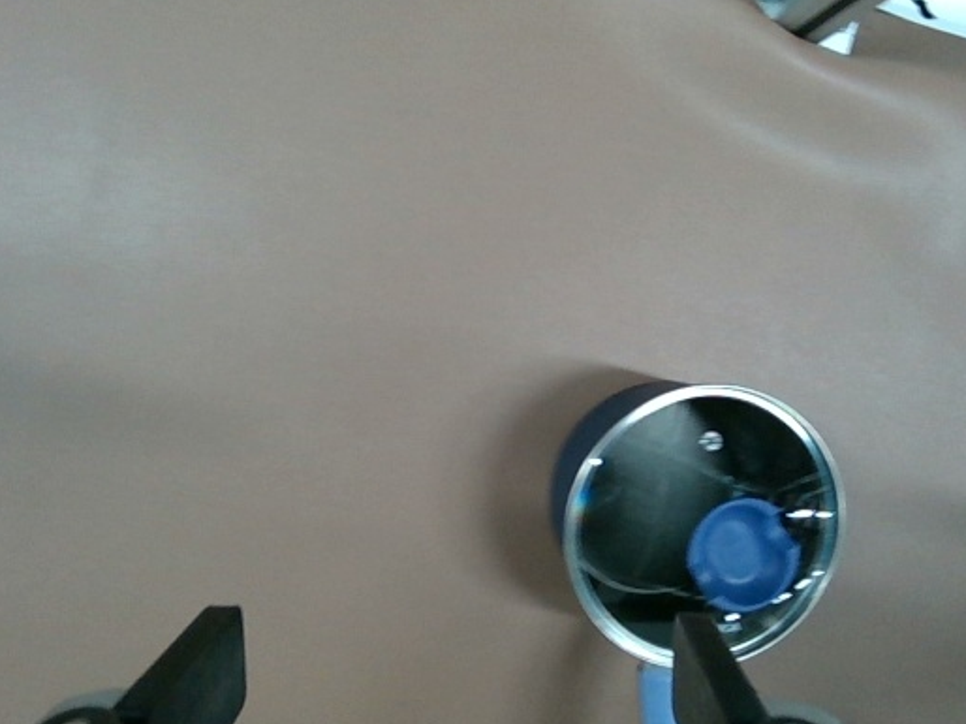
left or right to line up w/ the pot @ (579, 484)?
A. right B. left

A. right

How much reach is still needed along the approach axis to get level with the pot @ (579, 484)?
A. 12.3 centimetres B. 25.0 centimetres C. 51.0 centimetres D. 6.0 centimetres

B. 25.0 centimetres

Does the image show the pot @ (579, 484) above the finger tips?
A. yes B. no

A. yes

